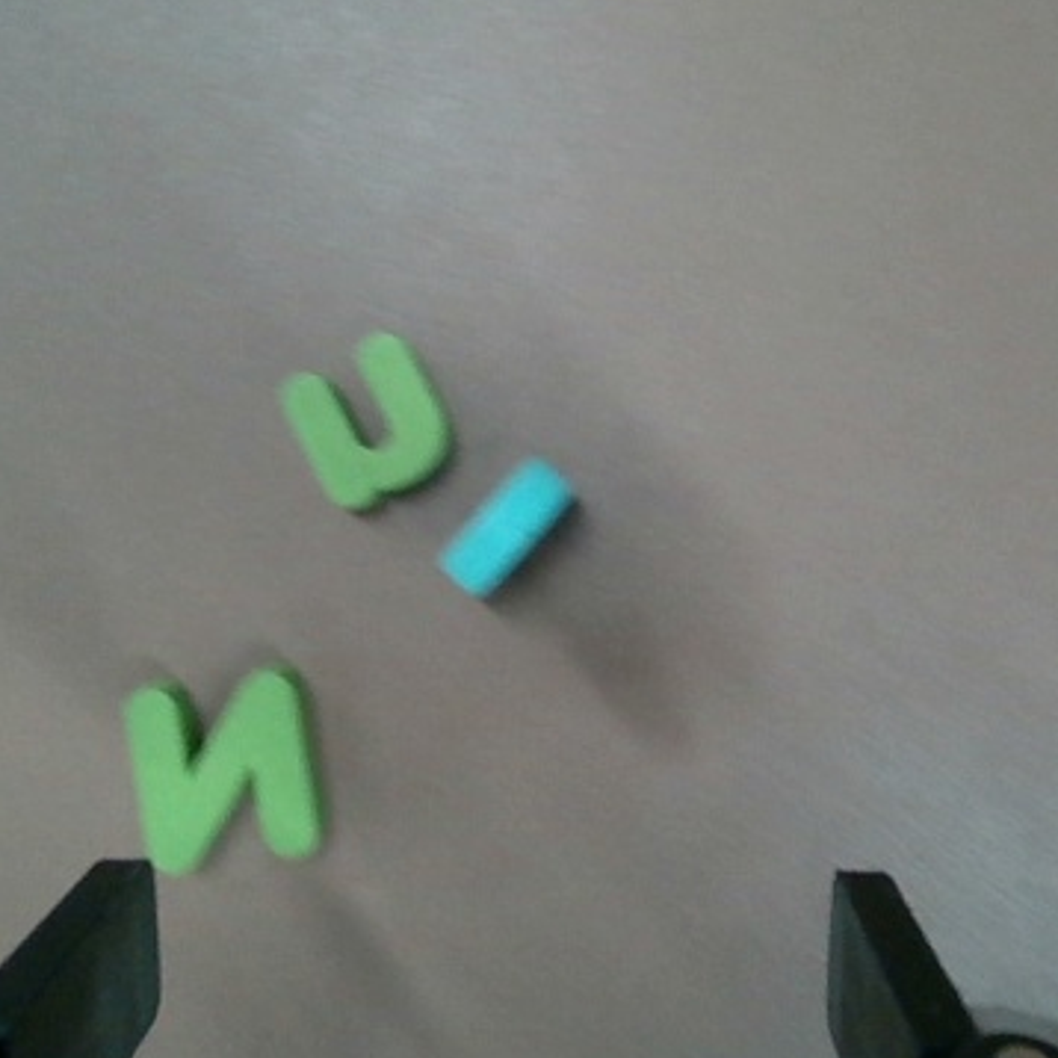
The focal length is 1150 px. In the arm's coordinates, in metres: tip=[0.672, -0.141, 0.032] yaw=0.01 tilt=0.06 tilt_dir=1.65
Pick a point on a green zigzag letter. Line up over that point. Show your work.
Green zigzag letter: pixel (193, 787)
Where the gripper would land: (510, 839)
Error right in the image ≈ -0.053 m
Error up in the image ≈ 0.012 m
Image right, in the arm's axes = (cos(yaw), sin(yaw)) = (cos(0.01), sin(0.01)) = (1.000, 0.010)
Image up, in the arm's axes = (-sin(yaw), cos(yaw)) = (-0.010, 1.000)
Move = error right × image right + error up × image up = -0.053 × (1.000, 0.010) + 0.012 × (-0.010, 1.000) = (-0.053, 0.011) m
Goal = tip + move = (0.672, -0.141) + (-0.053, 0.011) = (0.619, -0.130) m
Distance to move = √((-0.053)² + 0.011²) = 0.054 m
Lined up before moving (within 0.02 m)? 0.054 ≥ 0.02, so no
